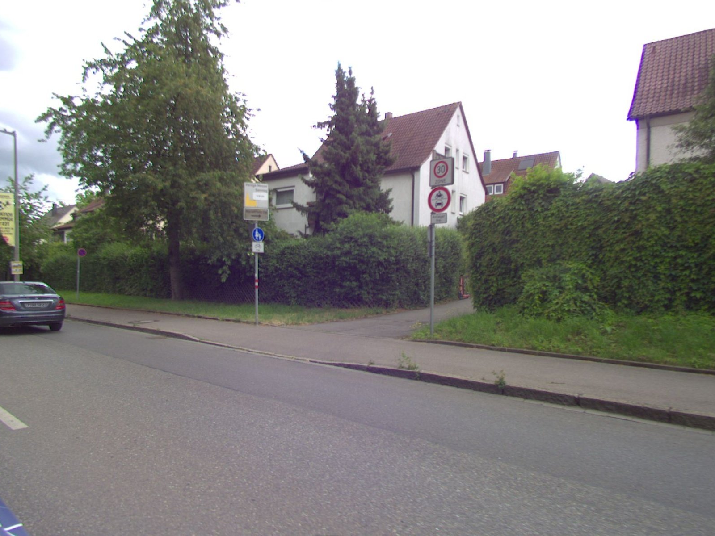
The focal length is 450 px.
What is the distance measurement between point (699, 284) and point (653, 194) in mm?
1867

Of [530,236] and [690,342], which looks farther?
[530,236]

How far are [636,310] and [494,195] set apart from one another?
16.5 ft

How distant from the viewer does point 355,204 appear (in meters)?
18.5

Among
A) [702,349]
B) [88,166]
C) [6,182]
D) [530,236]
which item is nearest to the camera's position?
[702,349]

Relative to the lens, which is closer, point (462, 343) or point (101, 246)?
point (462, 343)

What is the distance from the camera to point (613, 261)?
9806 millimetres

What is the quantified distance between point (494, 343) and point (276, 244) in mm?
11282

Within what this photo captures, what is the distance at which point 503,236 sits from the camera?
12.2 m

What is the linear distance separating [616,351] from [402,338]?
4.24m

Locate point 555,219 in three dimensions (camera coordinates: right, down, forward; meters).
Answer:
(4.71, -1.14, 10.99)

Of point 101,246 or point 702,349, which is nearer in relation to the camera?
point 702,349

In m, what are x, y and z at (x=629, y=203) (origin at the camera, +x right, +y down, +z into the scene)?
(5.60, -1.30, 9.57)

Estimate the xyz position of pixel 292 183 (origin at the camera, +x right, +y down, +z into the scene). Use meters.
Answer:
(-3.95, -4.99, 26.94)

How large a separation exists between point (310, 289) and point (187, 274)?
7.94 m

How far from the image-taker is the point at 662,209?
30.1 feet

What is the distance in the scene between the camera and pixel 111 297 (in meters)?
23.8

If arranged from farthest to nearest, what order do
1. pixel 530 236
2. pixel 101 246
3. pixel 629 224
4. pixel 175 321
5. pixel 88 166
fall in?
pixel 101 246 > pixel 88 166 > pixel 175 321 > pixel 530 236 > pixel 629 224

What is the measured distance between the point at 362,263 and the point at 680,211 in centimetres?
940

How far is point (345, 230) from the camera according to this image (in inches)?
679

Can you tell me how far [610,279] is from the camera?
32.3ft

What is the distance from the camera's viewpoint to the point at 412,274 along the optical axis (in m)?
18.1

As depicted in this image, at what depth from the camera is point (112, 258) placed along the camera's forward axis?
26.6 m
